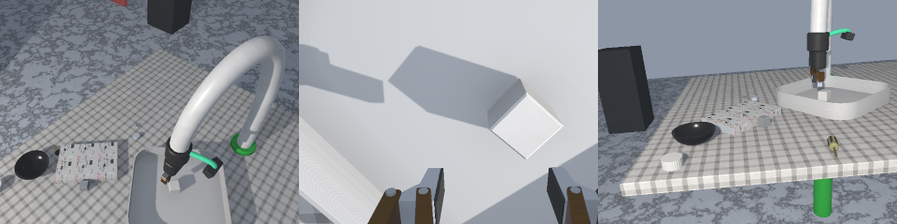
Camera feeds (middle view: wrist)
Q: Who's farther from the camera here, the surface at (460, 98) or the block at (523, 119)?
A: the surface at (460, 98)
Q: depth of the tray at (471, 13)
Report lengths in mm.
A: 179 millimetres
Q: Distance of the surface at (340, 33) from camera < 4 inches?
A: nope
